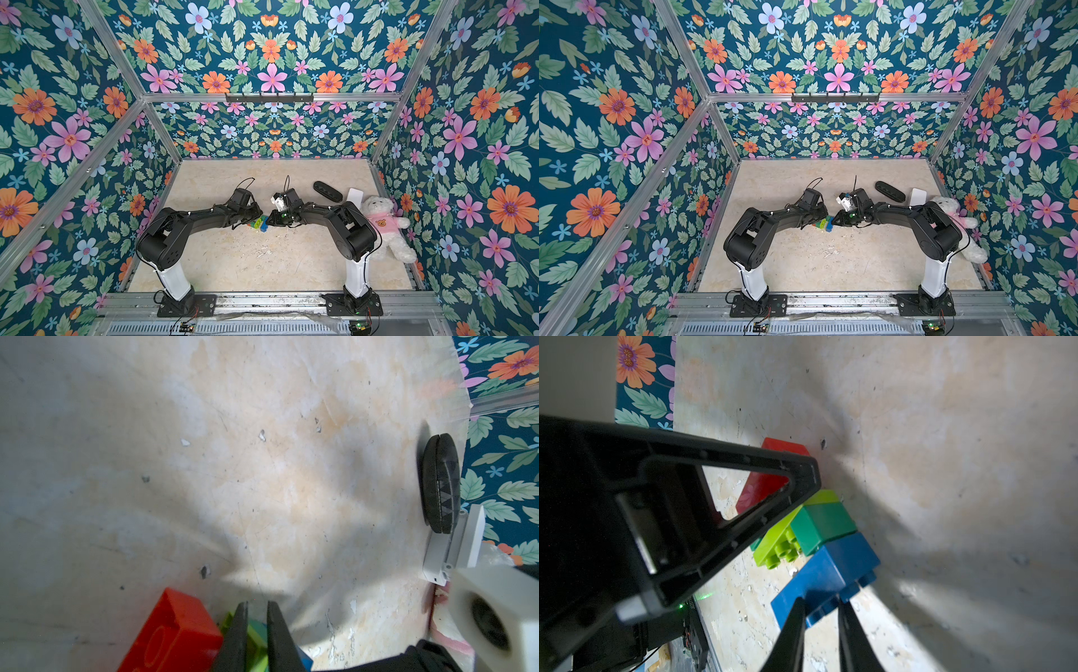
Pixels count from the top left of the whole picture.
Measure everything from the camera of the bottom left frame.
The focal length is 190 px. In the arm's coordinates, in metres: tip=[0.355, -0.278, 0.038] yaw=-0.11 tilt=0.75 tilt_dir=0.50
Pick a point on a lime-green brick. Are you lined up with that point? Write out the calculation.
Lime-green brick: at (256, 653)
Going straight down, the gripper lands at: (238, 592)
Error right in the picture ≈ -0.020 m (as if seen from straight overhead; perspective puts the point's pixel right of the landing spot)
Error up in the picture ≈ 0.006 m (as if seen from straight overhead; perspective puts the point's pixel below the landing spot)
Picture right, in the arm's axes = (cos(yaw), sin(yaw)) = (cos(-0.11), sin(-0.11)) = (0.994, -0.110)
Picture up, in the arm's axes = (-sin(yaw), cos(yaw)) = (0.110, 0.994)
Move = error right × picture right + error up × picture up = -0.020 × (0.994, -0.110) + 0.006 × (0.110, 0.994) = (-0.019, 0.008) m
Goal = tip + move = (0.355, -0.278) + (-0.019, 0.008) = (0.336, -0.270) m
Distance to move = √((-0.019)² + 0.008²) = 0.021 m
Lined up (within 0.02 m)? 0.021 ≥ 0.02, so no
